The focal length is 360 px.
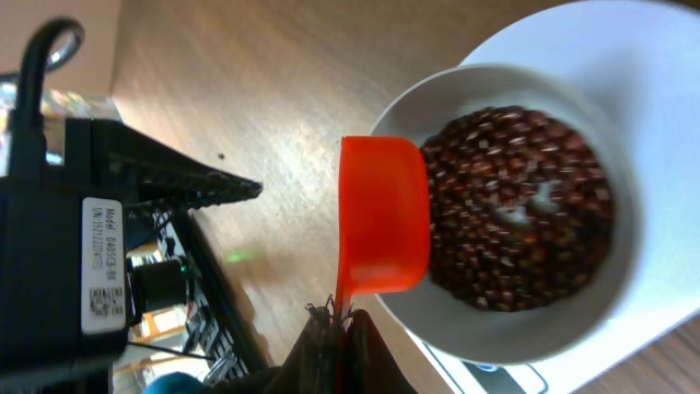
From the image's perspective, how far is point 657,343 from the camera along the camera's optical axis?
0.553 ft

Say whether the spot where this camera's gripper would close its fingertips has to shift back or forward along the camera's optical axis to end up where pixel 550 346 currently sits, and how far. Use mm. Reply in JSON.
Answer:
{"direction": "forward", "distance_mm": 32}

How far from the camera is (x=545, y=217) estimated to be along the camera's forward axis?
15.3 cm

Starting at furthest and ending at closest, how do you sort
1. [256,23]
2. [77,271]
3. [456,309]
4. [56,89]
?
1. [56,89]
2. [256,23]
3. [456,309]
4. [77,271]

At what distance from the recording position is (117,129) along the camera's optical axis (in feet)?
0.503

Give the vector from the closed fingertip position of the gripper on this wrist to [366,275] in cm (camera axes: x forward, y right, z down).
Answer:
(2.6, 0.7, -0.8)

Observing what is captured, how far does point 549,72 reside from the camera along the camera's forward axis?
16.0 centimetres

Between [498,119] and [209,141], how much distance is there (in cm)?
41.2

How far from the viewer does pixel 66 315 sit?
73mm

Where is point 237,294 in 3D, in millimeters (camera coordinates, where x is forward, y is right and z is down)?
(453, -139, 126)

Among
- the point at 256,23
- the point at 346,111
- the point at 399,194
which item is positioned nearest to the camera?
the point at 399,194

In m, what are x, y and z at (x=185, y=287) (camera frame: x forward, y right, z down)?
(0.467, -0.213, 0.120)

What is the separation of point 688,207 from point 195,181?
0.206m

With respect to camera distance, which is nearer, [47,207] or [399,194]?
[47,207]

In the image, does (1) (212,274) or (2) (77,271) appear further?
(1) (212,274)

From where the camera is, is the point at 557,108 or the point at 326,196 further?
the point at 326,196

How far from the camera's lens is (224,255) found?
1.545ft

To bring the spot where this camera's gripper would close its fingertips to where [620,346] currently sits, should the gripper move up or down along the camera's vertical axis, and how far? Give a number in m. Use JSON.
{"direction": "down", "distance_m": 0.034}

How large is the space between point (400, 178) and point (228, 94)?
14.76 inches

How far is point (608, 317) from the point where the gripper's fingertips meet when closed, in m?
0.095

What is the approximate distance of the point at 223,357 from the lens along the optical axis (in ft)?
1.425

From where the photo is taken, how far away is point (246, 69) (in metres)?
0.409

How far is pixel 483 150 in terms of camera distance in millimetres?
169

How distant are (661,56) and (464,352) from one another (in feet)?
0.446

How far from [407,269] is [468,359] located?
1.96 inches

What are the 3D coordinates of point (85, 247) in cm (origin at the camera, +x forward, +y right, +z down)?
(8.0, -5.9, 1.2)

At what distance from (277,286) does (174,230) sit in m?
0.217
